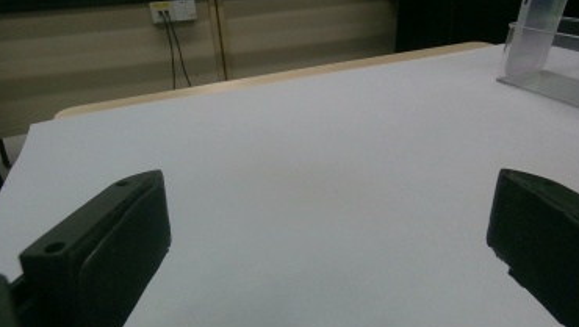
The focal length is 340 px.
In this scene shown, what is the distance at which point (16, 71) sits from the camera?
47.46 inches

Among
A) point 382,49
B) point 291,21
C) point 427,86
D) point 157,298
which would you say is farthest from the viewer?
point 382,49

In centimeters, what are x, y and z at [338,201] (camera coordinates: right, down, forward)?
(3.7, 2.8, 25.3)

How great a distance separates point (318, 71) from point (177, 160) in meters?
0.342

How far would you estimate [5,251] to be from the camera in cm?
22.6

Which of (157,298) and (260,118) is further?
(260,118)

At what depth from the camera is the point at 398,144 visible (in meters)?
0.320

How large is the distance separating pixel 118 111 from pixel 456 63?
48.3cm

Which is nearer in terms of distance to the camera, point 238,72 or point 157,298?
point 157,298

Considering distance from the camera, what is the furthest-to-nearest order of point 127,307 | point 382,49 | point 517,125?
point 382,49 → point 517,125 → point 127,307

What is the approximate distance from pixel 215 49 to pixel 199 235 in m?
1.393

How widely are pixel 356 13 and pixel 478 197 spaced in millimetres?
1674

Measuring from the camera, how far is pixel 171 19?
133.0cm

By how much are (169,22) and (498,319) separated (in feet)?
4.788

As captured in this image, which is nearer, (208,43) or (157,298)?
(157,298)

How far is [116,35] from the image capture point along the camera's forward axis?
128.9 centimetres

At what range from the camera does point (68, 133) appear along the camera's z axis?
0.361 metres

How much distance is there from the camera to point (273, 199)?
0.848ft

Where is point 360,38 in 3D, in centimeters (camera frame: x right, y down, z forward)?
(38.0, -66.9, 180.1)

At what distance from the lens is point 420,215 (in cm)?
23.6

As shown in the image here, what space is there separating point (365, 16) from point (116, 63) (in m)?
1.208

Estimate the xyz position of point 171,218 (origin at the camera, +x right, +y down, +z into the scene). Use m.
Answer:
(-0.085, 0.039, 0.246)

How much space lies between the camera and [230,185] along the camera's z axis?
275 mm
